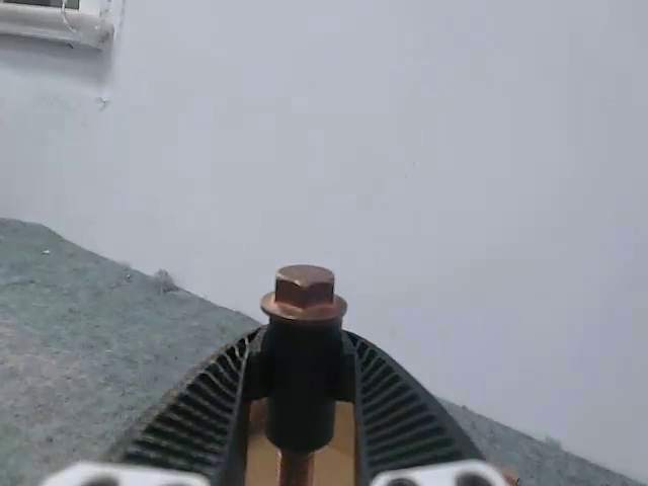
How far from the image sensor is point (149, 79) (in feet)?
1.616

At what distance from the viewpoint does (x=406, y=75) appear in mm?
381

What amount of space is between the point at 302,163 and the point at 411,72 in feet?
0.408

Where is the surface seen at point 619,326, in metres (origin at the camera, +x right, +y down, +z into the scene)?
(0.206, 0.060, 0.332)

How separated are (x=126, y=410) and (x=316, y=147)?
26.0cm

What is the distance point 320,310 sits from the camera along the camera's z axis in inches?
4.46

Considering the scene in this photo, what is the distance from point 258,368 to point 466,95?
0.316 metres

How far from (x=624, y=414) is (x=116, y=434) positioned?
0.345 m

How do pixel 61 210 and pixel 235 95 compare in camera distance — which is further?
pixel 61 210

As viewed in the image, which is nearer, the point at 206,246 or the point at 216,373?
the point at 216,373

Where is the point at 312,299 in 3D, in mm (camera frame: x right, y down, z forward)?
(-5, 14, 112)

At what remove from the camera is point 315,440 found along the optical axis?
0.394ft

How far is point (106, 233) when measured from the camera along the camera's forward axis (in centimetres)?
53.7

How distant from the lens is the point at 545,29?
34.0cm

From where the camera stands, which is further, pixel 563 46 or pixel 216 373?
pixel 563 46

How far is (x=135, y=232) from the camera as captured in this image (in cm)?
51.7

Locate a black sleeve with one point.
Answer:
[301,389]

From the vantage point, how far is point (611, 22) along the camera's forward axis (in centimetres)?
32.3

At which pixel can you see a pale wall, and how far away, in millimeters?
(425, 152), 379 millimeters
